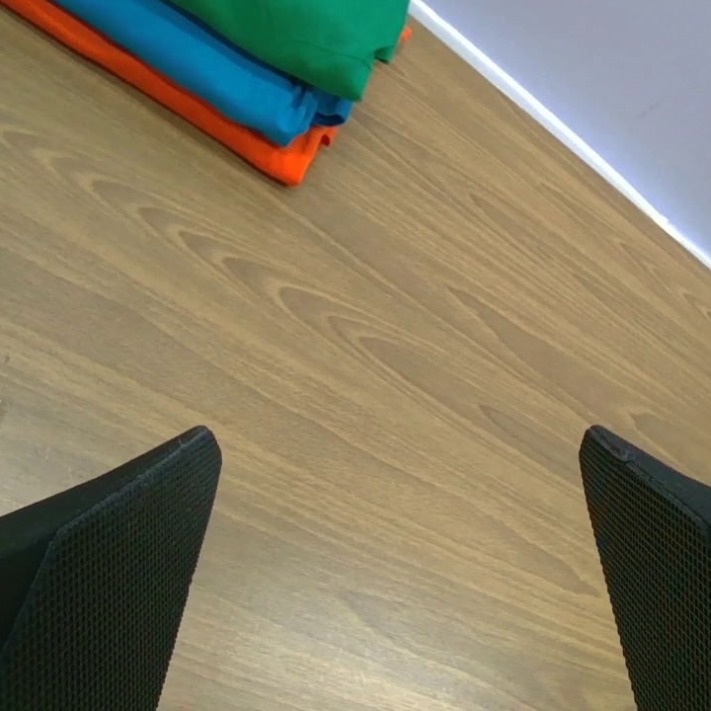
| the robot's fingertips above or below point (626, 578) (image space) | above |
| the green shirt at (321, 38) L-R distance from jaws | 1.9 inches left |
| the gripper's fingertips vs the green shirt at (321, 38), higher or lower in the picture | lower |
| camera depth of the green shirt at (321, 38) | 13.2 inches |
